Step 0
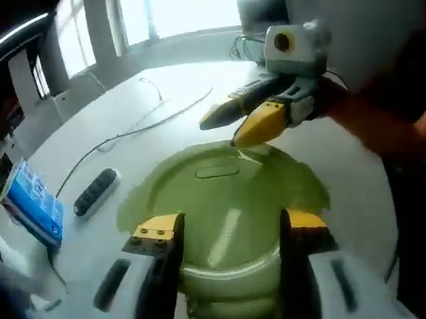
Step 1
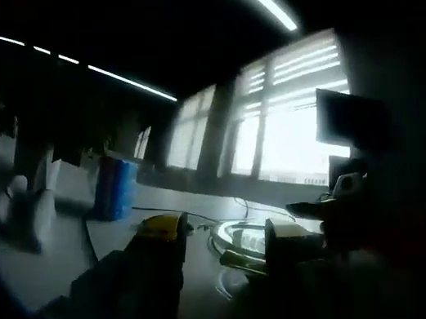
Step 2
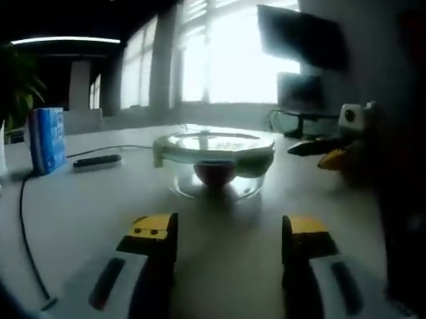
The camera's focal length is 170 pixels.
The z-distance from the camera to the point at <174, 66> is 2157 mm.
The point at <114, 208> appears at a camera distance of 182 mm.
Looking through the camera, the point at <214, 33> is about 1622 mm away.
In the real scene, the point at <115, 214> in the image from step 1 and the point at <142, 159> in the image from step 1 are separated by 5087 mm, point to point.
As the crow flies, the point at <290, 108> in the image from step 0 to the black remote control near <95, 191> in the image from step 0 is 321 mm.
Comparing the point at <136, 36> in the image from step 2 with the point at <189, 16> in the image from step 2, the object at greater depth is the point at <136, 36> in the image from step 2.
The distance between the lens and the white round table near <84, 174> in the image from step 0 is 319 mm.
